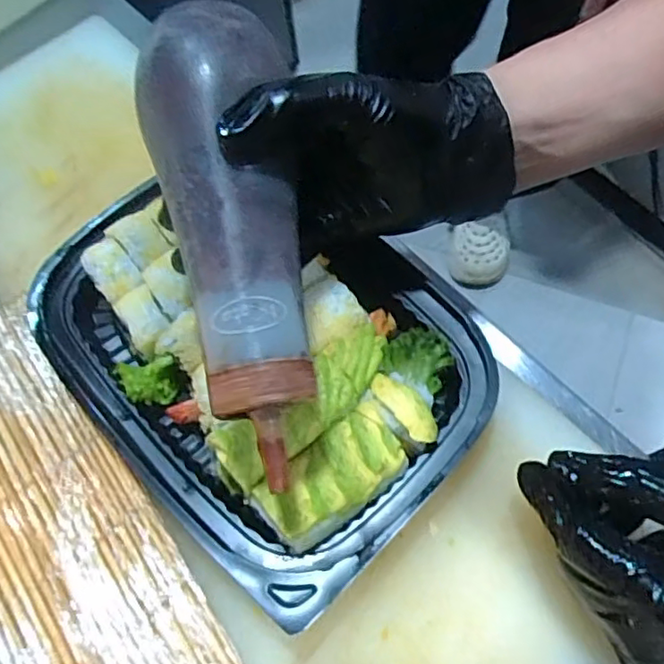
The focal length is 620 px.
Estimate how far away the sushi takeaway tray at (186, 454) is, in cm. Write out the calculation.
Edges: (105, 210), (412, 516)
Actual span ~ 24.1 cm
Span in pixels = sqrt((412 - 105)**2 + (516 - 210)**2) = 433 px
Depth = focal length * actual span / span in pixels = 620 * 24.1 / 433 = 34.5 cm
